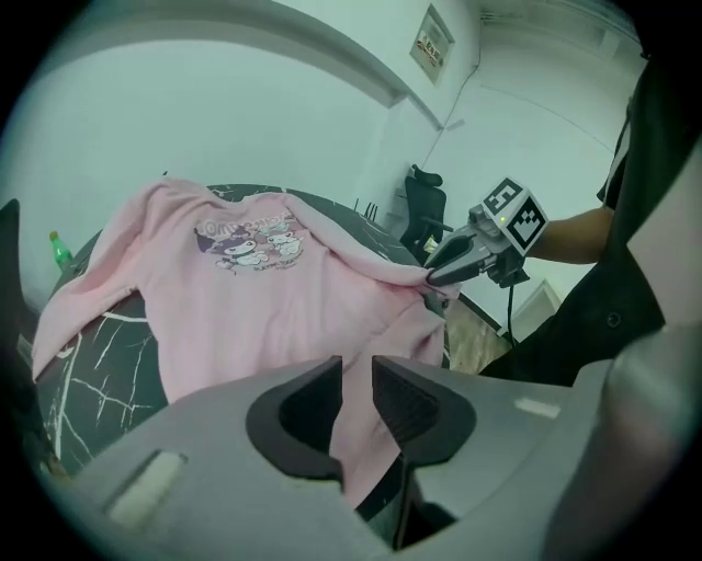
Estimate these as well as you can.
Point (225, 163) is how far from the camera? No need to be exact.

That's 22 inches.

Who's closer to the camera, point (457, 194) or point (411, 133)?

Going with point (411, 133).

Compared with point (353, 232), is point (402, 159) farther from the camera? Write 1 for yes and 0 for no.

1

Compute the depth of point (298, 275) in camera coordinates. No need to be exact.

The camera is 9 inches from point (298, 275).

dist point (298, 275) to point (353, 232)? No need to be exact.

Roughly 9 inches.

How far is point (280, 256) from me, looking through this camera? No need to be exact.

Its depth is about 10 inches.

